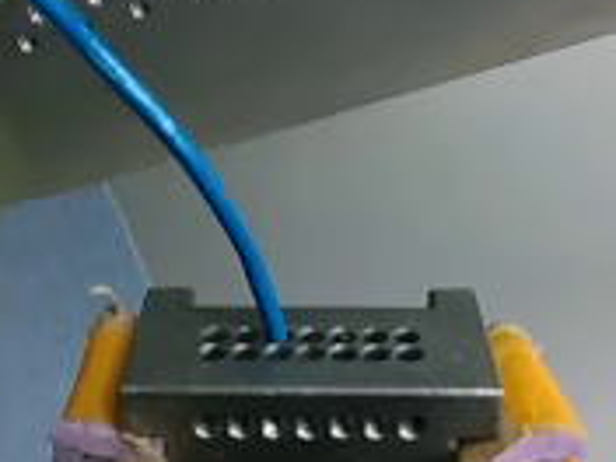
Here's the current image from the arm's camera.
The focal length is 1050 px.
Who is nearer to the camera, the connector at [306, 379] or the point at [15, 397]?
Answer:
The connector at [306, 379].
How far into the scene is the point at [456, 145], counting from the camera? Round it.
Answer:
68 centimeters.
Judge whether the point at [537, 96] lies more than 80 centimeters away from the camera. Write 1 for yes and 0 for no.
Answer:
0
